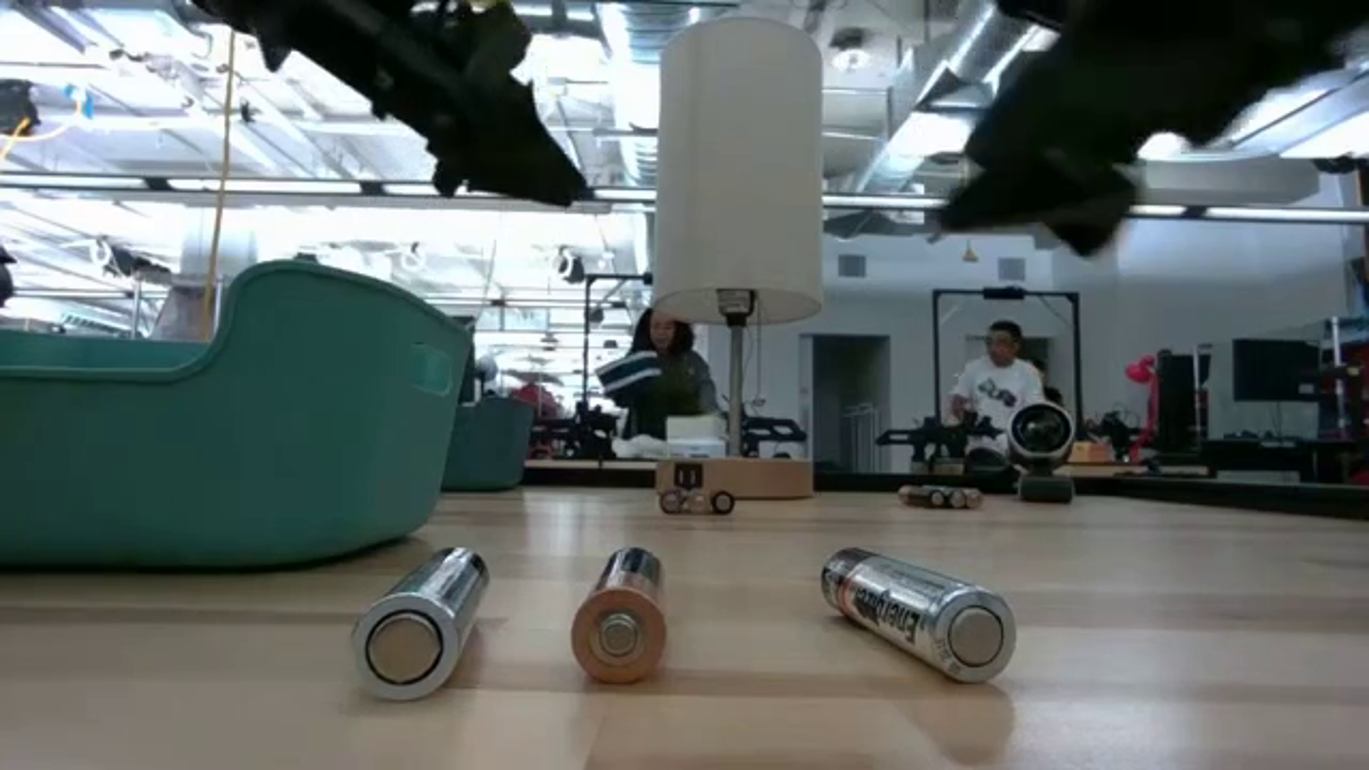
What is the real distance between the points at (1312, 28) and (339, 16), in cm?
48.0
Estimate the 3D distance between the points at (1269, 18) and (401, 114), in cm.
45.2
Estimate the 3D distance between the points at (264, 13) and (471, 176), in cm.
15.1
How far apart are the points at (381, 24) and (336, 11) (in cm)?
2.6
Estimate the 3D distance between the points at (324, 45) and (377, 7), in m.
0.042
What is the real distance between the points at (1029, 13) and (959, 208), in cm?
10.2
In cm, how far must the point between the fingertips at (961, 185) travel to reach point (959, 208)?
1.9
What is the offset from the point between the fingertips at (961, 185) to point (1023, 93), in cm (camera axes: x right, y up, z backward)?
1.0, 2.2, 2.4
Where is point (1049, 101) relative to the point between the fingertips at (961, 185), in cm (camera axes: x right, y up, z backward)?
1.6, 1.8, 2.7
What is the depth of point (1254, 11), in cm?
18.9
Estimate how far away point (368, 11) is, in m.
0.441
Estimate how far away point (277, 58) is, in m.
0.447
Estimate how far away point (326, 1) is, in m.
0.430
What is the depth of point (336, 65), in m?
0.447
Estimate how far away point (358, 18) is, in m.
0.437
